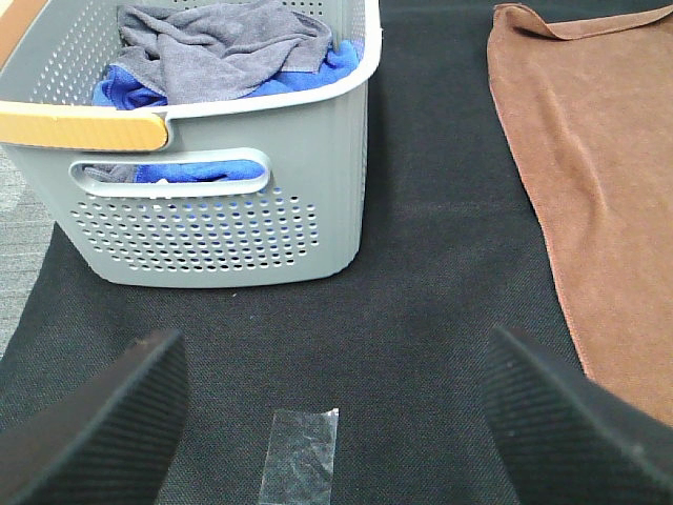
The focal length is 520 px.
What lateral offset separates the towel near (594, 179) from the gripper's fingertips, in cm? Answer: 24.5 cm to the right
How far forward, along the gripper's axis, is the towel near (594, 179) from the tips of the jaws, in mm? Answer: 363 mm
